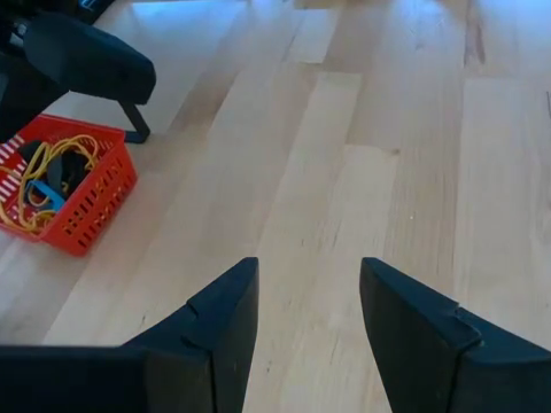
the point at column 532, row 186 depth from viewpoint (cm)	27.6
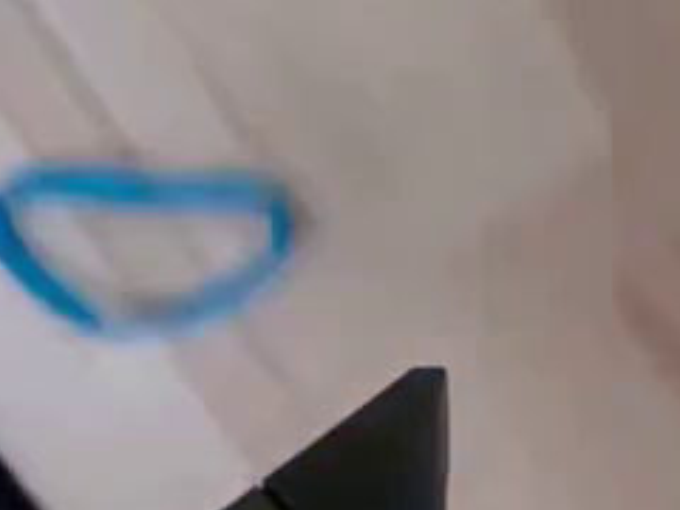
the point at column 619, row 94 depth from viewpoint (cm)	16.4
